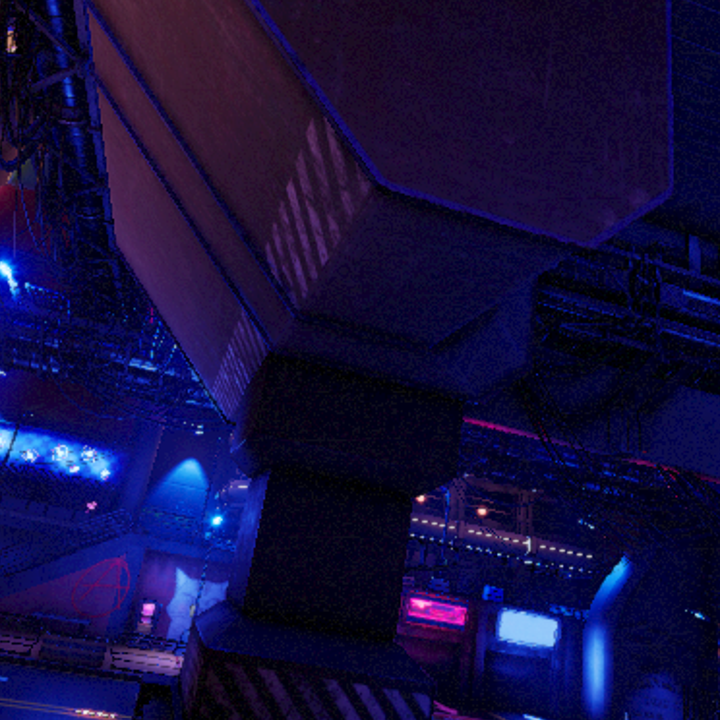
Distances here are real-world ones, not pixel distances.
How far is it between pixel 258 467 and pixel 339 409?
1.64 meters

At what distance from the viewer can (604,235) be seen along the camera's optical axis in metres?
4.89

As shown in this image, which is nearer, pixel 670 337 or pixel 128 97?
pixel 128 97

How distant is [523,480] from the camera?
30797mm

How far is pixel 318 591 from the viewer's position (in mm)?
8365

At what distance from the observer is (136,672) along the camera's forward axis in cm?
2247

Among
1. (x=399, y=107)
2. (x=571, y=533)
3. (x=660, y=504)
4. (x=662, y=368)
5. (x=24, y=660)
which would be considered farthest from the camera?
(x=571, y=533)

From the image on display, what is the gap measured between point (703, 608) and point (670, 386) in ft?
90.2

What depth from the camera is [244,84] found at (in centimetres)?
530

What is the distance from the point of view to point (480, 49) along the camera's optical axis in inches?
198

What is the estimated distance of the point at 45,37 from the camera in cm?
1246

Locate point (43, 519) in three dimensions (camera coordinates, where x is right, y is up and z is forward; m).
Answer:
(-17.62, -8.82, 33.34)

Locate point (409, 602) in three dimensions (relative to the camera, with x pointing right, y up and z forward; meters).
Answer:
(2.35, -12.21, 31.95)

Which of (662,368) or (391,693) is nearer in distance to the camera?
(391,693)

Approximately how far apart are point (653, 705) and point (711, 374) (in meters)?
25.1

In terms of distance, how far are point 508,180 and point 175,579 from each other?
28888 millimetres

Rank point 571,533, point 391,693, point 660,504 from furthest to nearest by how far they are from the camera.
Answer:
1. point 571,533
2. point 660,504
3. point 391,693

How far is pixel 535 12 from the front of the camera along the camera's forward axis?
210 inches

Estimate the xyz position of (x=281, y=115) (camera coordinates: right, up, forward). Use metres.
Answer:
(-0.67, 2.05, 5.08)

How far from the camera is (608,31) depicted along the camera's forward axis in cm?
555

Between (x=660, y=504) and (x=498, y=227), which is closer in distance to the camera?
(x=498, y=227)

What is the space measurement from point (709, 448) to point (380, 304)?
39.8 feet

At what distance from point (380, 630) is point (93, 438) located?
1509 inches
